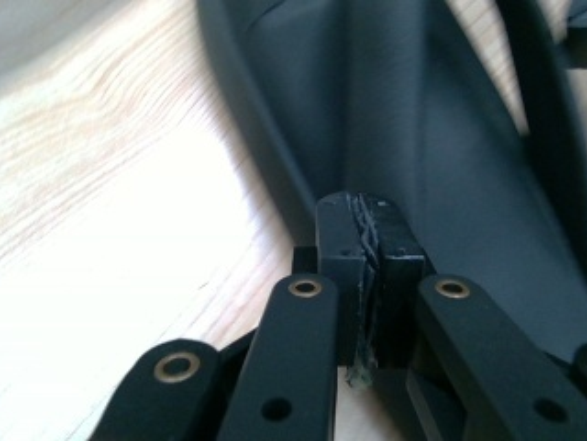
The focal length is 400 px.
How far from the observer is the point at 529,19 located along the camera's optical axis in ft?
0.450

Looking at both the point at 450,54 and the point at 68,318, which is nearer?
the point at 68,318

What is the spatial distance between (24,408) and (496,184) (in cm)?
18.0

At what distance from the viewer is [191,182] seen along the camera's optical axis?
15.2 cm

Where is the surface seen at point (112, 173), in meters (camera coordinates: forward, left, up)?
(0.148, 0.066, 0.017)

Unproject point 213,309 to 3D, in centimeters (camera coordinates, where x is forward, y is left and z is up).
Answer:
(14.0, 2.8, -3.1)

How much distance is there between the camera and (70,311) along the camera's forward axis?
13.2cm

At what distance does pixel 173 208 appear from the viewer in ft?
0.486

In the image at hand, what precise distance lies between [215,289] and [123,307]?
30 mm

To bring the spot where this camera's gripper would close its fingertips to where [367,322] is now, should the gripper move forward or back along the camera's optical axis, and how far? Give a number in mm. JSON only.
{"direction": "back", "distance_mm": 32}

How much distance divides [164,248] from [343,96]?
9.3cm

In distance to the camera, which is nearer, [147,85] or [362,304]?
[362,304]

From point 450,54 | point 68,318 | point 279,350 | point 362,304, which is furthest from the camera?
point 450,54

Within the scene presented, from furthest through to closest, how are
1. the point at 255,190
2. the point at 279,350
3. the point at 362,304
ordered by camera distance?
the point at 255,190 > the point at 362,304 > the point at 279,350

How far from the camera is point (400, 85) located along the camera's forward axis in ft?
0.416

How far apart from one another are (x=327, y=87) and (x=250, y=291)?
0.090 meters

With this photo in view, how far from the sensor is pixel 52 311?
13.1 cm

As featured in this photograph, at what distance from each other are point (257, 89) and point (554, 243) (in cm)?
13.4

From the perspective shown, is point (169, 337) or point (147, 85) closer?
point (169, 337)

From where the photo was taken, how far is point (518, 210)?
0.501 feet

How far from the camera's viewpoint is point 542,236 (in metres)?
0.152

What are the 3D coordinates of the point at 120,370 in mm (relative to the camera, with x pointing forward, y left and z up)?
(130, 55, -48)

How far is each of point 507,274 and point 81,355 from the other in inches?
5.88

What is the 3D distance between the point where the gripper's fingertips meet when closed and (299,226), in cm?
3.4

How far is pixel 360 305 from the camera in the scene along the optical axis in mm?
78

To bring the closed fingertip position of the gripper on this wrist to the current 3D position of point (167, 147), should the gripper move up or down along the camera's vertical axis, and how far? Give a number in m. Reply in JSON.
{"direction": "up", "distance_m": 0.030}

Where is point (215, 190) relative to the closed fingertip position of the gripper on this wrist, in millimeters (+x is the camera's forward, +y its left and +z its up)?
(42, 45, 13)
